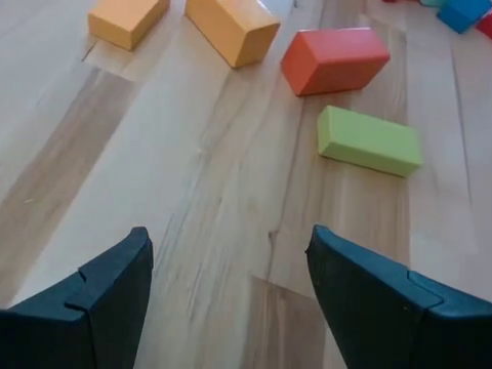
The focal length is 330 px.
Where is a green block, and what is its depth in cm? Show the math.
Location: (368, 140)
Edges: (318, 128), (420, 155)
Apparent size = sqrt((420 - 318)^2 + (155 - 128)^2) = 106 px
Real size: about 6.3 cm
Distance from the camera = focal length * real size / apparent size = 330 * 6.3 / 106 = 19.6 cm
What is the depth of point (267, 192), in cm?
18.1
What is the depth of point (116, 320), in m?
0.072
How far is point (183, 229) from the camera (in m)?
0.161
